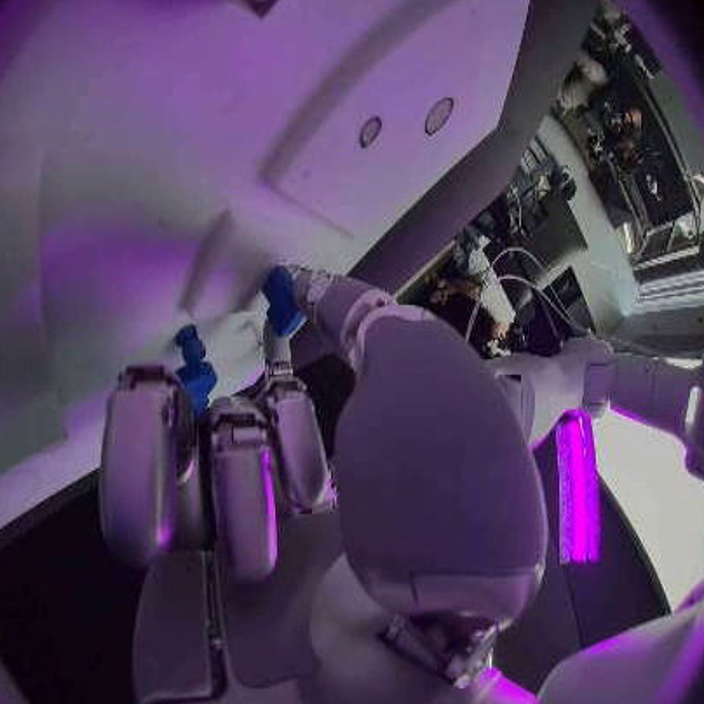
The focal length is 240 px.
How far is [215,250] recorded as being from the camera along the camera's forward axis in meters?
0.088

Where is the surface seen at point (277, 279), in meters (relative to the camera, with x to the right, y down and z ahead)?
(-0.042, -0.034, 0.129)

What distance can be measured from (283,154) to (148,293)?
73mm

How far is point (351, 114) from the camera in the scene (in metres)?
0.077

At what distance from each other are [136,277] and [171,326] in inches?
1.72

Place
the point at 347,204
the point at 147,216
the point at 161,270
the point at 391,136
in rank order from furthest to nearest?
1. the point at 347,204
2. the point at 391,136
3. the point at 161,270
4. the point at 147,216

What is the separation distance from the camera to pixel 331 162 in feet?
0.310

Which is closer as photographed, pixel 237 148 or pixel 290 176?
pixel 237 148

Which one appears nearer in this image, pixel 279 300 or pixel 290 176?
pixel 290 176

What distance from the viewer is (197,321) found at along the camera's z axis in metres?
0.122

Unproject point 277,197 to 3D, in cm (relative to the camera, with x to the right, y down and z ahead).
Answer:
(-3.2, -5.6, 9.5)

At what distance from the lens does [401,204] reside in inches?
7.37

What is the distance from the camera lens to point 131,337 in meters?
0.083

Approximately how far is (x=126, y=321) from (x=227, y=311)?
0.058 meters

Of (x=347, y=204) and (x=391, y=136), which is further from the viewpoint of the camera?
(x=347, y=204)

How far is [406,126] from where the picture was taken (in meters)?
0.102

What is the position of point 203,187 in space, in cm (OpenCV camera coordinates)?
(-5.0, -4.7, 6.4)

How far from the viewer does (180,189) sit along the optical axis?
58 millimetres

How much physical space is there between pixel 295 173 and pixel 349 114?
3.0 centimetres

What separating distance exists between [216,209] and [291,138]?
3.6 cm

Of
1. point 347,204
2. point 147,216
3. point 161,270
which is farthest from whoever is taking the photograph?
point 347,204

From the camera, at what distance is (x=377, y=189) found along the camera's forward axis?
140 mm

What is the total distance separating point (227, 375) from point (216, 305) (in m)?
0.140
